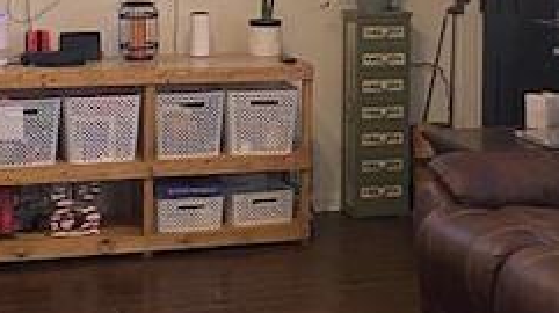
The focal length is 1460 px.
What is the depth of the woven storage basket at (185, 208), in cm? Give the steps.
Edges: (154, 207), (224, 207)
Physical span ≈ 30.8 cm
Apparent span = 224 − 154 = 70 px
Depth = focal length × physical span / apparent span = 1460 × 30.8 / 70 = 642.4 cm
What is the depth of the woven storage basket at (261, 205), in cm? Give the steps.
Edges: (226, 209), (295, 202)
Physical span ≈ 31.4 cm
Apparent span = √((295 − 226)² + (209 − 202)²) = 69 px
Depth = focal length × physical span / apparent span = 1460 × 31.4 / 69 = 664.4 cm
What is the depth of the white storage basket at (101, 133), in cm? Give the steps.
Edges: (61, 128), (139, 128)
Physical span ≈ 33.8 cm
Apparent span = 139 − 61 = 78 px
Depth = focal length × physical span / apparent span = 1460 × 33.8 / 78 = 632.7 cm
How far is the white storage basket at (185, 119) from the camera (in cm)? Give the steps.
Edges: (189, 90), (189, 158)
Physical span ≈ 30.1 cm
Apparent span = 158 − 90 = 68 px
Depth = focal length × physical span / apparent span = 1460 × 30.1 / 68 = 646.3 cm
